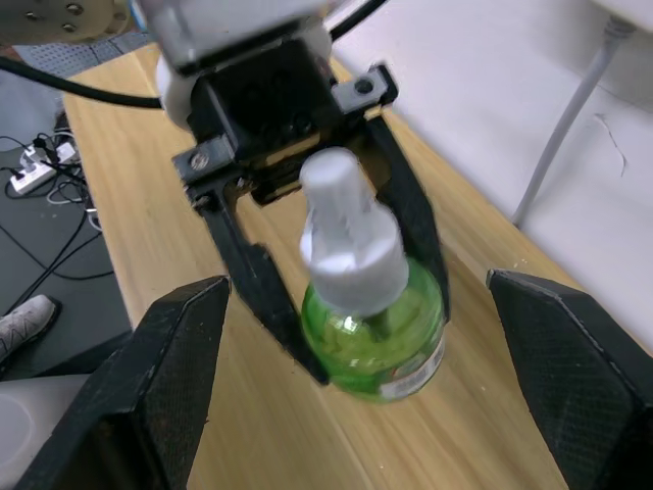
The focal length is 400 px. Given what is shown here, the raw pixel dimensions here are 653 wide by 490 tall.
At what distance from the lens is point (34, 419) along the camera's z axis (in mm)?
302

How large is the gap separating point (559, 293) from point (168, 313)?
0.08 m

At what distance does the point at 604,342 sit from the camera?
0.213 ft

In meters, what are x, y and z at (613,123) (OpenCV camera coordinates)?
(0.170, -0.070, 0.231)

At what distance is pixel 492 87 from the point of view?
0.990 feet

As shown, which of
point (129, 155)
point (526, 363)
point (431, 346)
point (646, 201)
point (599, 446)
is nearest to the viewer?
point (599, 446)

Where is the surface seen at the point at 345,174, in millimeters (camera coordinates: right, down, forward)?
(4, -14, 84)

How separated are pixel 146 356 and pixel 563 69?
0.919ft

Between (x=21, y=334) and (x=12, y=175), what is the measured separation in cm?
66.4

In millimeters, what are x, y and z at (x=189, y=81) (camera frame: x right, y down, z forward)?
(-43, -51, 124)

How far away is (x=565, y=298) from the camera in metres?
0.07

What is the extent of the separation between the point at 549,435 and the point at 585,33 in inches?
9.29

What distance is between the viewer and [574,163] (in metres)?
0.27

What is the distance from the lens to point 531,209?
1.067 ft

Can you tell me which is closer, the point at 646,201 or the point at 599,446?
the point at 599,446

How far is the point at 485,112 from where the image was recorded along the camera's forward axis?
1.053ft

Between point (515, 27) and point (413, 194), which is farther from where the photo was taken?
point (515, 27)

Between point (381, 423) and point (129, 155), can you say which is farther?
point (129, 155)

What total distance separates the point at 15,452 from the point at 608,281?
45.1cm

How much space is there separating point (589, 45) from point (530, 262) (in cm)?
15.5

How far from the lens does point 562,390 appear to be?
0.235ft

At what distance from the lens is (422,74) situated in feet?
1.22

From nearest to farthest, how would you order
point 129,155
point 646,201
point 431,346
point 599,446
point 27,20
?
1. point 599,446
2. point 431,346
3. point 27,20
4. point 646,201
5. point 129,155
